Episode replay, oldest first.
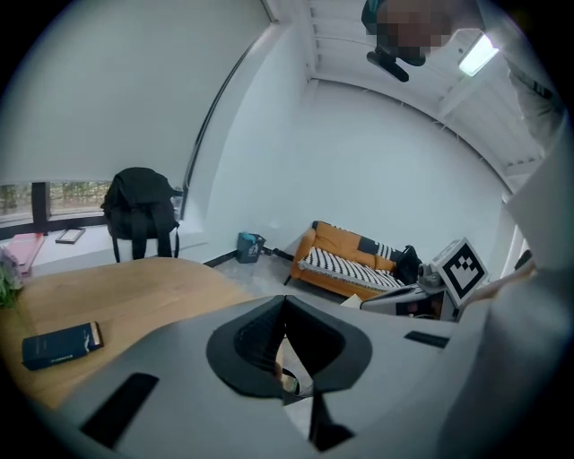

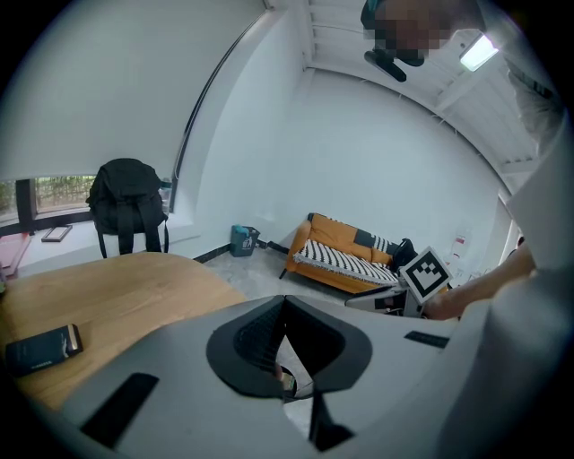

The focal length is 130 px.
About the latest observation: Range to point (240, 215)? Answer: I'd say 4.5 feet.
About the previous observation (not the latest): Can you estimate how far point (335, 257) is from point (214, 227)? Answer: Around 3.6 feet, point to point.
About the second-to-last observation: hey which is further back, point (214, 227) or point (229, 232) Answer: Point (229, 232) sits farther back.
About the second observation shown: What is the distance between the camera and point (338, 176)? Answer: Its depth is about 4.9 feet.
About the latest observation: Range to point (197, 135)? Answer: Around 2.3 feet.
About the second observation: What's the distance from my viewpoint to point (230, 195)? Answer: The depth is 3.5 feet.
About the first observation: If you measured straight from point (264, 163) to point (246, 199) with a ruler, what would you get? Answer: Approximately 1.4 feet.
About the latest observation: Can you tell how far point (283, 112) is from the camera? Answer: 4.3 feet, roughly.
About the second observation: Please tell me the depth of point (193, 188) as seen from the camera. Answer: That's 2.5 feet.
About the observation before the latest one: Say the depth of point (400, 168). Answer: Estimated at 4.3 feet.
